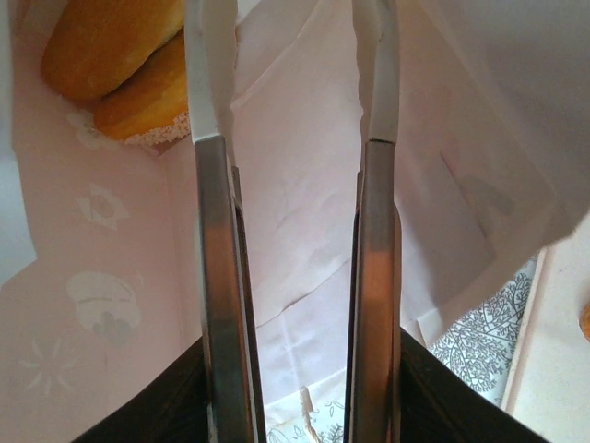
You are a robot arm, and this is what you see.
Ranking the point at x=347, y=297 and the point at x=215, y=370 by depth, the farther comes out as the point at x=347, y=297.
Ranking the point at x=274, y=374 and the point at x=373, y=192 by depth, the farther comes out as the point at x=274, y=374.
Ranking the point at x=395, y=334 and the point at x=548, y=328 by depth, the farther comes out as the point at x=548, y=328.
The point at x=509, y=34 is at a depth of 7.6 in.
The 3D distance between the point at x=509, y=34 and the point at x=347, y=297 comes to 7.3 in.
